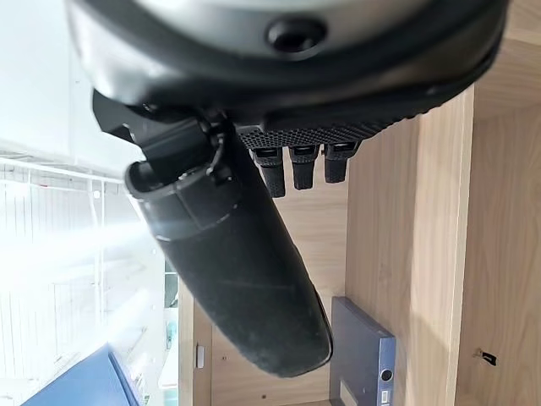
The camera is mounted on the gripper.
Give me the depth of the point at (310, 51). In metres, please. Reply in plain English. The camera is separated from the point at (310, 51) by 0.045 metres.
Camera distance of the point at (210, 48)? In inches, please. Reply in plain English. The estimated depth of the point at (210, 48) from the camera is 1.7 inches.
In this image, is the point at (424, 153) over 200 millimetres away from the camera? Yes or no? Yes
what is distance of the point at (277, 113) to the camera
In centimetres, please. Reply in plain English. In this image, the depth of the point at (277, 113) is roughly 5.9 centimetres.
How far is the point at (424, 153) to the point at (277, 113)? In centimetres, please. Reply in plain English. The point at (424, 153) and the point at (277, 113) sit about 38.2 centimetres from each other.
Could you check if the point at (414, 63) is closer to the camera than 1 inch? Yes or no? No
